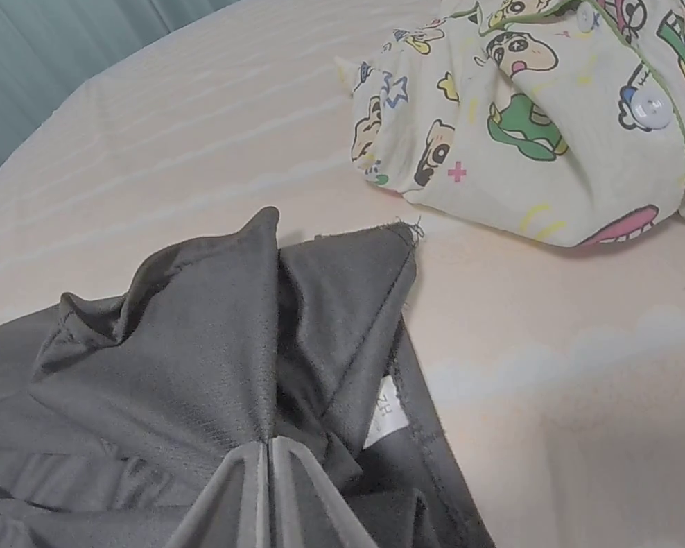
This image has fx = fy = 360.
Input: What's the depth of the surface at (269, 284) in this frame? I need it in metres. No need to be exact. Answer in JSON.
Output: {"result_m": 0.13}
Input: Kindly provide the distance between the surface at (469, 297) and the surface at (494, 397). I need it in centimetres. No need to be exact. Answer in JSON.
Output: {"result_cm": 4}
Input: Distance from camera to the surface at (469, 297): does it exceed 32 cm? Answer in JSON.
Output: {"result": false}
